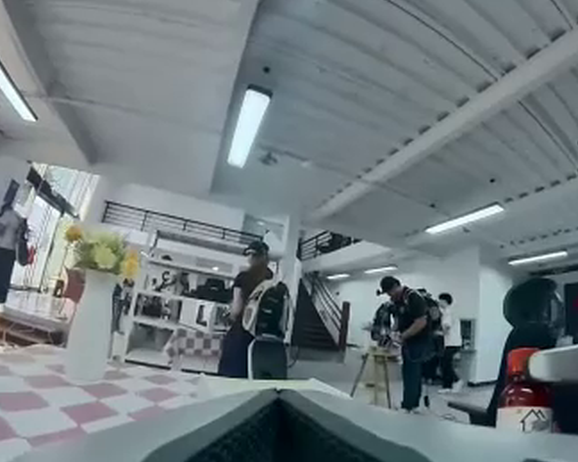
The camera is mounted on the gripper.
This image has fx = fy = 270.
Out of point 84,127 and point 359,309, which one is the farther away? Point 359,309 sits farther back.
Distance between point 409,263 and point 84,127 please
[m] Somewhere around 6.66 metres.
What's the straight distance from point 223,138 over to point 368,136? [m] Straight line: 1.71 metres.
Is distance camera to point 455,61 smaller than 3 metres? Yes
Please tell me the depth of point 409,263 as seen from the camera. [m] The depth is 5.96 metres.
What depth would a depth sensor at the camera report for point 368,136? [m] Point 368,136 sits about 2.82 metres away.
How far from the camera would you say point 223,138 is? [m] The depth is 3.21 metres.
What is the depth value of point 491,131? [m] Roughly 2.31 metres.
